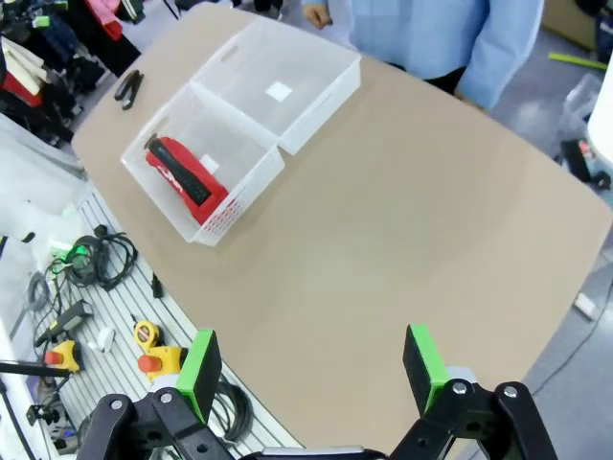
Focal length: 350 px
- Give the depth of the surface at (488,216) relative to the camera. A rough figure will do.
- 0.48 meters
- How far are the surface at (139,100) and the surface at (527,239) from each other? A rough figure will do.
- 0.92 meters
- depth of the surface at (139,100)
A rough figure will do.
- 0.80 meters
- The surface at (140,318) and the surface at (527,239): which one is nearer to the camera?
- the surface at (527,239)
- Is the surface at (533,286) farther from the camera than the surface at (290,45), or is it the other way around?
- the surface at (290,45)
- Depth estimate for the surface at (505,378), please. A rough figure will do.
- 0.40 meters
